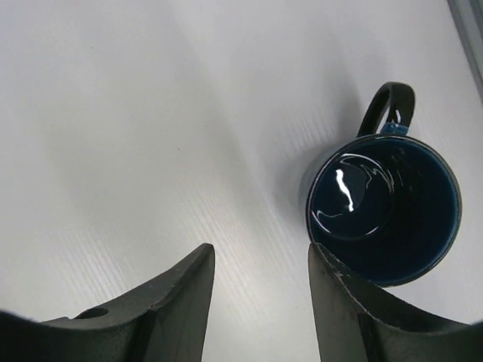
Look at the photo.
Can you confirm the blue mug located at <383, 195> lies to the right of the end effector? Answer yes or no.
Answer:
Yes
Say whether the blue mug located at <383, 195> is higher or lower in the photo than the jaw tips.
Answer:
Higher
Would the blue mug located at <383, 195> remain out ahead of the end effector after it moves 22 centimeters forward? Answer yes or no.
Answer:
No
